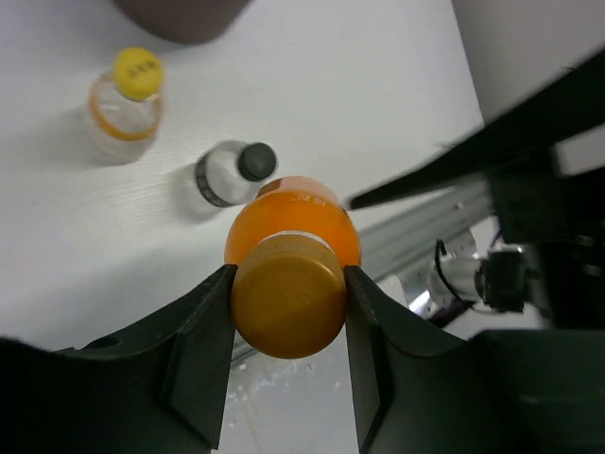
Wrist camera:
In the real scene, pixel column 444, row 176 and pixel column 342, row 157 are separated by 359 mm, point to point.
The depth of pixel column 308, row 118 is 484 mm.
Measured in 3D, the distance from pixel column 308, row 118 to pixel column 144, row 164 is 216 mm.
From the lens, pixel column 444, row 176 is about 160 mm away.
